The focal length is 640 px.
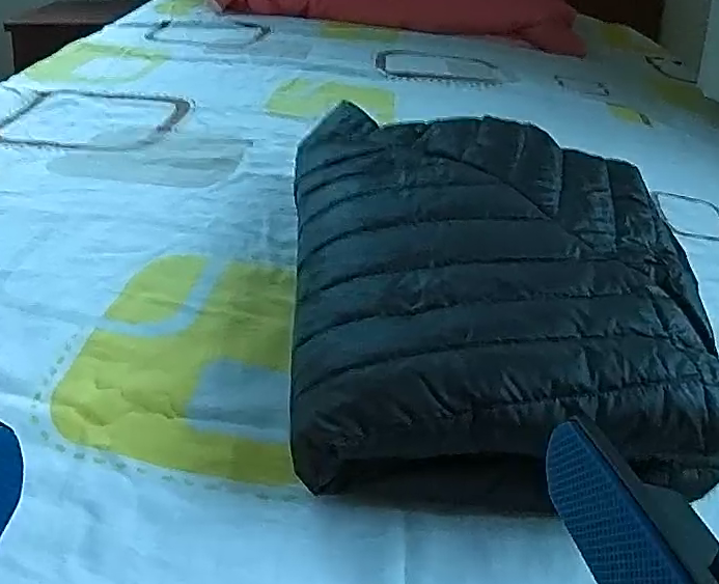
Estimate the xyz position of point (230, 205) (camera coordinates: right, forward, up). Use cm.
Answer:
(-11.9, 58.4, 8.0)

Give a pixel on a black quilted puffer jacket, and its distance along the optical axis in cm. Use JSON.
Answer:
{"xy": [495, 294], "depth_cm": 35.9}

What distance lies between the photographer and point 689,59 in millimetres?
1596

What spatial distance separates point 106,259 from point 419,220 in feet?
0.823

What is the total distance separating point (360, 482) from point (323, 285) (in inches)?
4.85

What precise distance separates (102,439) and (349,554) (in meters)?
0.153

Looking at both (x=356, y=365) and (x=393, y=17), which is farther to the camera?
(x=393, y=17)

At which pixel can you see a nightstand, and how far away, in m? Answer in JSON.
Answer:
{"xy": [59, 24], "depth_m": 1.539}

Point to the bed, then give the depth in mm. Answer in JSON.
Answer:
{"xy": [101, 553], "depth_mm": 277}

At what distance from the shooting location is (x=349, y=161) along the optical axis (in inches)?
20.32

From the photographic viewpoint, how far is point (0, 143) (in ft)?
2.119

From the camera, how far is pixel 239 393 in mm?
390

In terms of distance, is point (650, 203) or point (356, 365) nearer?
point (356, 365)

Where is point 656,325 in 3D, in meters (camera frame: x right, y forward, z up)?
(0.172, 0.342, -0.021)

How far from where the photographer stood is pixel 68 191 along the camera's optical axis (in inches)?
22.49

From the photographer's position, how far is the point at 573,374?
0.305m

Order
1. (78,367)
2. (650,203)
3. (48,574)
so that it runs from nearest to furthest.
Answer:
(48,574), (78,367), (650,203)

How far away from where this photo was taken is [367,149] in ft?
1.716

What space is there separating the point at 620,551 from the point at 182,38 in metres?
1.219

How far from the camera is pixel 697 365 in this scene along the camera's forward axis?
0.319 m
